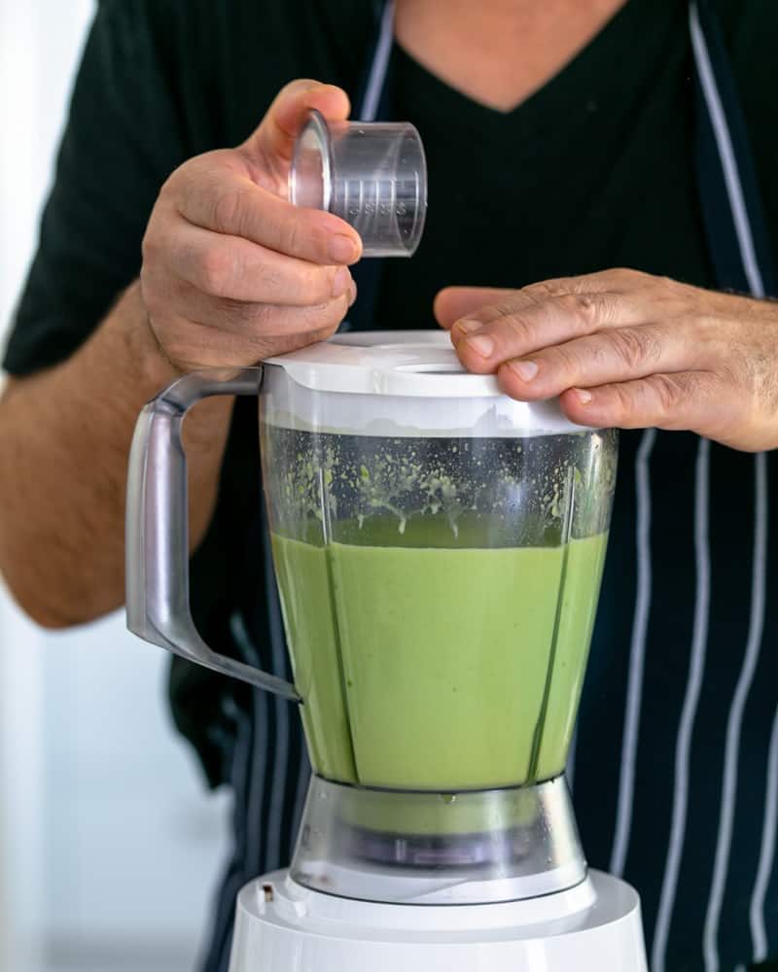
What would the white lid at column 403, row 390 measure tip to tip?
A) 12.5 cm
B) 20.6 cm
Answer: A
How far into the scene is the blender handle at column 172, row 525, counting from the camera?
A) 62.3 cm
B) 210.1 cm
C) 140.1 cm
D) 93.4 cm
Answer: D
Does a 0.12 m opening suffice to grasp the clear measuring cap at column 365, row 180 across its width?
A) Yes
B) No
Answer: A
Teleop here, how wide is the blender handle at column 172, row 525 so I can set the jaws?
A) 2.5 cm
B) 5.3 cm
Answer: A
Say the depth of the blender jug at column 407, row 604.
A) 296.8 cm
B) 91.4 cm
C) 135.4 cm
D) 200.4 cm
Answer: B
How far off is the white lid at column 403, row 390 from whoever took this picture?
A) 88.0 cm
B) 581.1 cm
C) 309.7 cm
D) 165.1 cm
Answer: A
